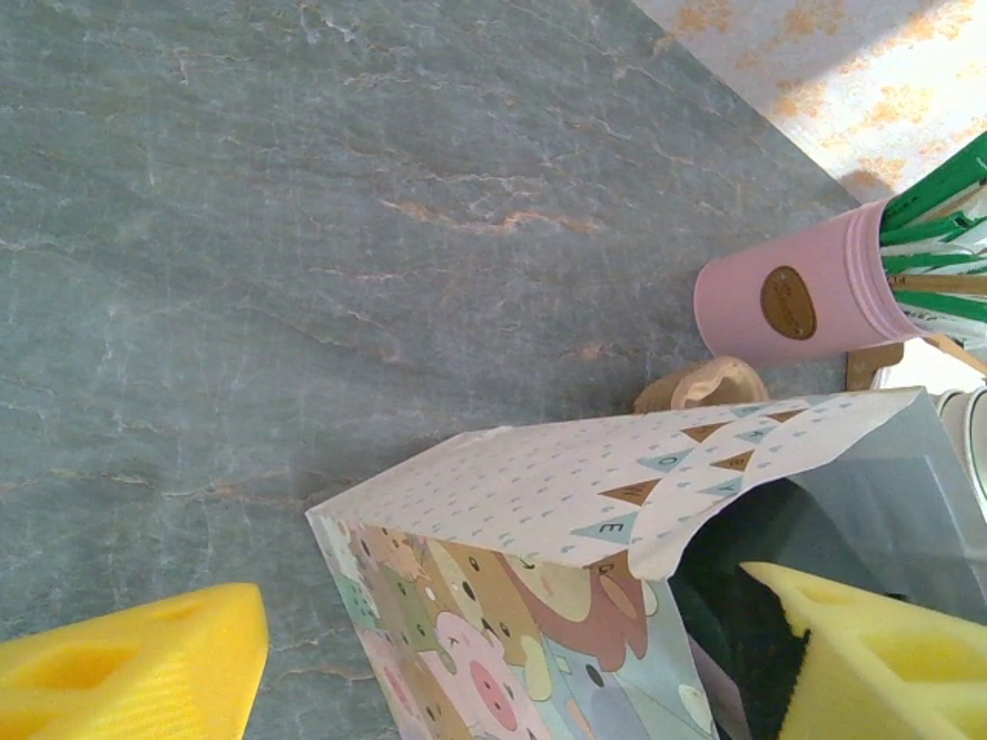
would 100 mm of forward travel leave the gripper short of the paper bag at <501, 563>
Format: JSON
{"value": false}
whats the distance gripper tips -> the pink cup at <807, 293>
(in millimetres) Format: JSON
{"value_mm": 427}
